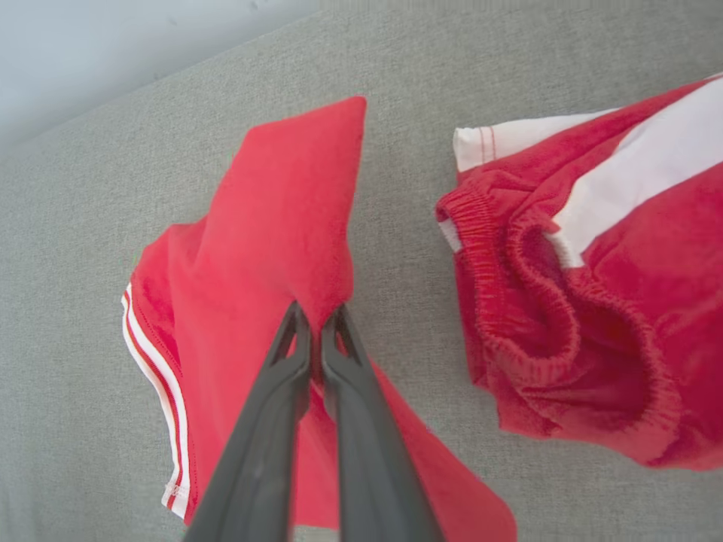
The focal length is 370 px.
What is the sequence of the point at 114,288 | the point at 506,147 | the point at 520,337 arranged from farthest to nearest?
the point at 114,288, the point at 506,147, the point at 520,337

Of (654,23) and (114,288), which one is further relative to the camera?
(114,288)

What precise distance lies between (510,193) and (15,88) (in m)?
0.608

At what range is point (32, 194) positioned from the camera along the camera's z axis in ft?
1.021

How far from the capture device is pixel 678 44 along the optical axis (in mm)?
195

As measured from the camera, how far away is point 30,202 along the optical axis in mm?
310

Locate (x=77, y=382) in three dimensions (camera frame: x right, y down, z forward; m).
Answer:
(-0.220, 0.087, 0.265)

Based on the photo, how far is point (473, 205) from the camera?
0.165 meters

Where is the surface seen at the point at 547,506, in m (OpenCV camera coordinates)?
(0.089, 0.113, 0.182)

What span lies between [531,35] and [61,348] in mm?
393

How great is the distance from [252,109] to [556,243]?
207 millimetres

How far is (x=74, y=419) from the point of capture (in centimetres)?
26.5

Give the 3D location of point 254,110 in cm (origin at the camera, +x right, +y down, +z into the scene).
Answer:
(-7.4, -11.1, 24.9)

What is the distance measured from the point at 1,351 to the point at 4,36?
33.3cm

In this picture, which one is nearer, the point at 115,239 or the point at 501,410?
the point at 501,410

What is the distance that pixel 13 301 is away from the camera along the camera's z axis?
0.298 metres

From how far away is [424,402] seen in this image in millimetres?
197

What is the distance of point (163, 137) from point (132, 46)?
0.218 meters

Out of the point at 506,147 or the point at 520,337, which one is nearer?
the point at 520,337

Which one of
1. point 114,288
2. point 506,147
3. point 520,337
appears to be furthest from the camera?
point 114,288

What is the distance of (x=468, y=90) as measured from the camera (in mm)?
212

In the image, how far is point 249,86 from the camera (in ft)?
0.840

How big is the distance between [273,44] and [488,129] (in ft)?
0.547
